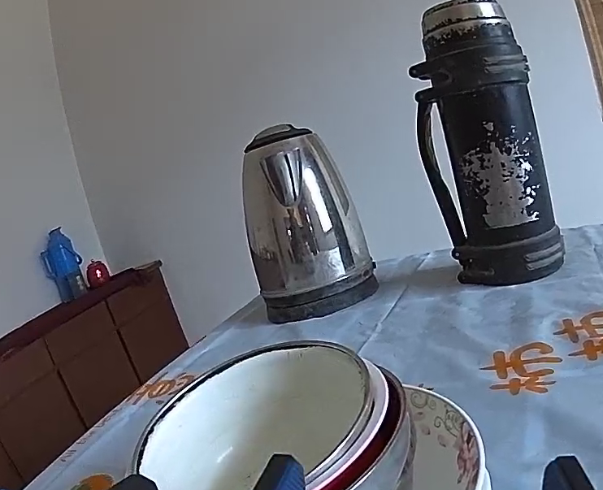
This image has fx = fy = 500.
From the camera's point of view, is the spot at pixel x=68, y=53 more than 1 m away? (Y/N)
Y
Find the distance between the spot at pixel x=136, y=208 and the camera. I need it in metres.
2.588 m from the camera.
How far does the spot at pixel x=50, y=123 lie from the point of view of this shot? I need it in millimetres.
2603 mm from the camera.
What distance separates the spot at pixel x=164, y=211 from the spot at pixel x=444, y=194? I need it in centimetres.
Approximately 210.5 cm.
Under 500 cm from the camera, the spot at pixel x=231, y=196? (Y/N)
Y
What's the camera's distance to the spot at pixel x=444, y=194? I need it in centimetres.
Maybe 59.0 cm.
